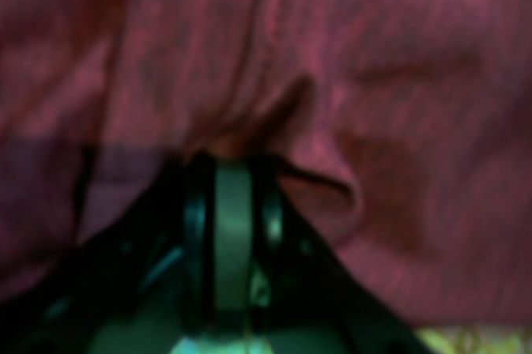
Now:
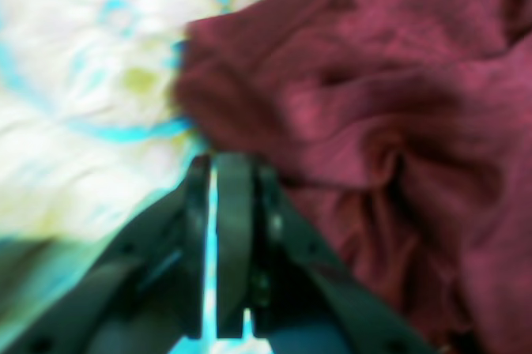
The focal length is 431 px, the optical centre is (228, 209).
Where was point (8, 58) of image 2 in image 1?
out of view
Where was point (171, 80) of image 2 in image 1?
out of view
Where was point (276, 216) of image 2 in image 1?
on the gripper
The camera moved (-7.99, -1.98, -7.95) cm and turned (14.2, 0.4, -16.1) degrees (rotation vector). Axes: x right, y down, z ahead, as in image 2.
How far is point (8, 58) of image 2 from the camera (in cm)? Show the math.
Same point in image 1: out of view, so can't triangulate
Depth by eye ~ 14.3 cm
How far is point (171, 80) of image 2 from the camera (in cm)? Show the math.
Same point in image 1: out of view, so can't triangulate
Depth by eye ~ 16.2 cm
